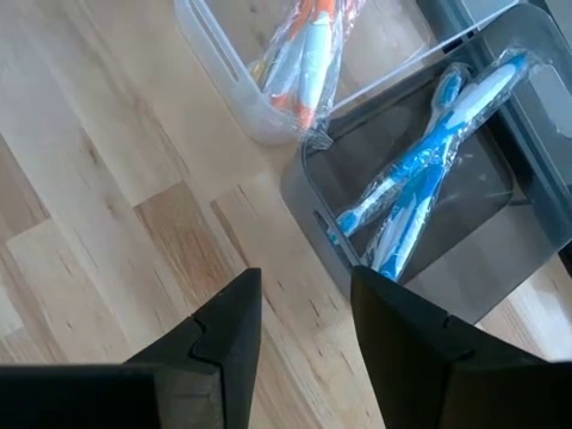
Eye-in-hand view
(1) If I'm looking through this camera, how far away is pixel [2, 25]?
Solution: 24 centimeters or so.
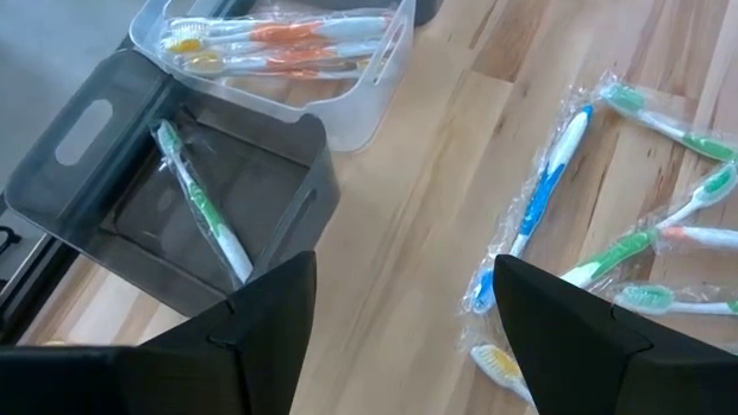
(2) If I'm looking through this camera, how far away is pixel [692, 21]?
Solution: 31 centimeters or so.
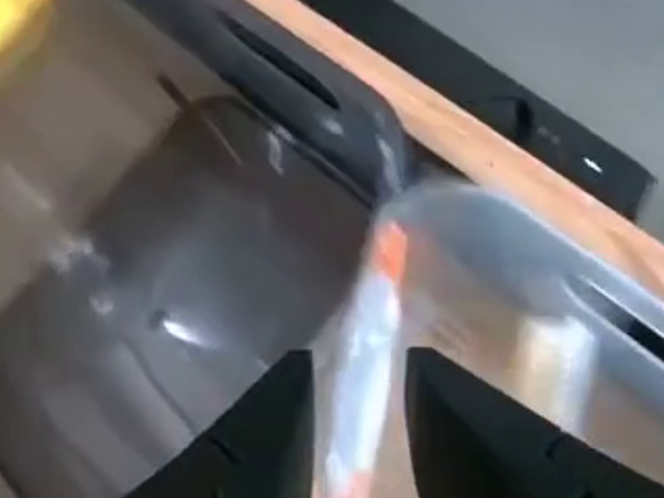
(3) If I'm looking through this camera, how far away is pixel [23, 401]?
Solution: 26 centimeters or so.
